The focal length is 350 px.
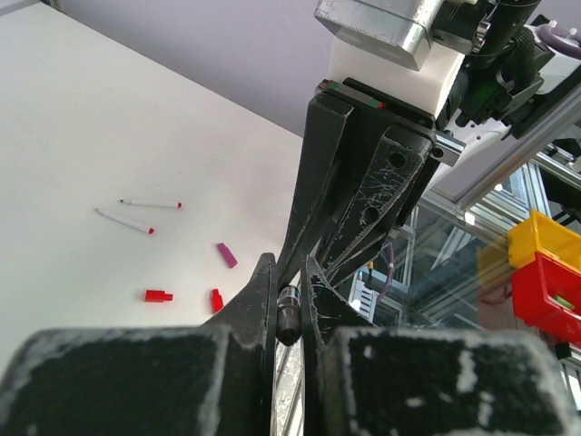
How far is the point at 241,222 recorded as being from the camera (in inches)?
22.70

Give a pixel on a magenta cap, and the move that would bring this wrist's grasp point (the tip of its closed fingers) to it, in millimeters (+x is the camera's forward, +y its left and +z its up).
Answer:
(226, 255), offset (377, 97, -36)

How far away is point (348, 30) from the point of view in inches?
5.19

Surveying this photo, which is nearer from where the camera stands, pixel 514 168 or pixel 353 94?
pixel 353 94

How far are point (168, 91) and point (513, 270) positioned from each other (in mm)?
805

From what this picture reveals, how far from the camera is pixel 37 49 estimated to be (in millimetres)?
638

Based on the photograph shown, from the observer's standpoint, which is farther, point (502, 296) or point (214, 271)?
point (502, 296)

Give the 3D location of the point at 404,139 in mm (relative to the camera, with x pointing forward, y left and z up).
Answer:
(161, -51, 36)

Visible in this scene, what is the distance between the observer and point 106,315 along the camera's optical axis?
0.426 m

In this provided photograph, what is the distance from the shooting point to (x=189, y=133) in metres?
0.651

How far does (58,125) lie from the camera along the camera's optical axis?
558mm

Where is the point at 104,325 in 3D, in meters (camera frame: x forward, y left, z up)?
(0.419, 0.225, -0.128)

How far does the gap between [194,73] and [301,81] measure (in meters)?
0.248

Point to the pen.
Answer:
(288,318)

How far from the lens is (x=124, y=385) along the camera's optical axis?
0.031 metres

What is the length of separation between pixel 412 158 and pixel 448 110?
3.64 inches

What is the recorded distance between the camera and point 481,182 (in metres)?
0.751

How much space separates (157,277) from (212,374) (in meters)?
0.473

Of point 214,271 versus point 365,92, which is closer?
point 365,92
